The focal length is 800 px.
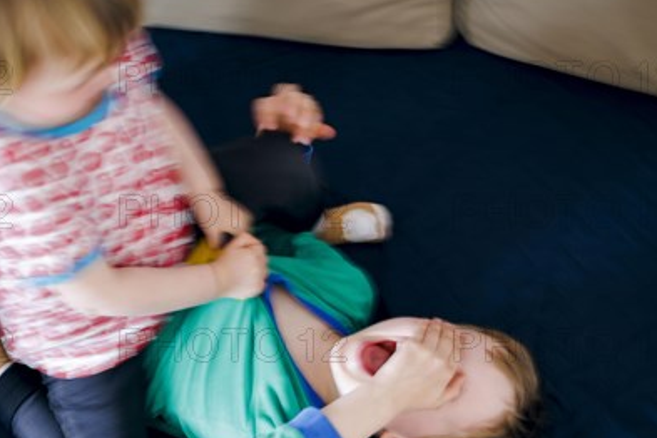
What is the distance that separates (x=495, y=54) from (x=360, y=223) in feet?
1.41

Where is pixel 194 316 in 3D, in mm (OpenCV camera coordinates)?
(-159, 117, 940)

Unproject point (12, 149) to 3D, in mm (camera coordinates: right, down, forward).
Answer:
(-287, -63, 715)

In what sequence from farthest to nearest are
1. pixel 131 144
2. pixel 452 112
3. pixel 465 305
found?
pixel 452 112 > pixel 465 305 > pixel 131 144

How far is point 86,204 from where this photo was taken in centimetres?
79

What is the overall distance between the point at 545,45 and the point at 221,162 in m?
0.55

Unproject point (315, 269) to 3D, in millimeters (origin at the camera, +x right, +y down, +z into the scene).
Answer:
(-17, 64, 1003)

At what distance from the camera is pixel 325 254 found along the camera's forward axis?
1.03m

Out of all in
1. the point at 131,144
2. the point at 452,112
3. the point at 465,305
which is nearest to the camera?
the point at 131,144

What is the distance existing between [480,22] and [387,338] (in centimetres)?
62

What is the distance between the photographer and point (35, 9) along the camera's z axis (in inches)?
23.9

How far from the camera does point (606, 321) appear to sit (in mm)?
1021

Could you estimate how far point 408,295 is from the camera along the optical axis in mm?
1050

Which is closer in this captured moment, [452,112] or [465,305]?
[465,305]

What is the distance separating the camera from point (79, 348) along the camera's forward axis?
0.87m

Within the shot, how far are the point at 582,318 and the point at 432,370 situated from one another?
27cm

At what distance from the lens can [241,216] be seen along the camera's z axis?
0.96 metres

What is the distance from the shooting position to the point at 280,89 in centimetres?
111

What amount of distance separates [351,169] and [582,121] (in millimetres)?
357

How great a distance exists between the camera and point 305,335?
0.96m

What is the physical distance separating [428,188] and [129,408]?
53 cm

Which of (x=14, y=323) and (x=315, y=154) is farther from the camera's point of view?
(x=315, y=154)
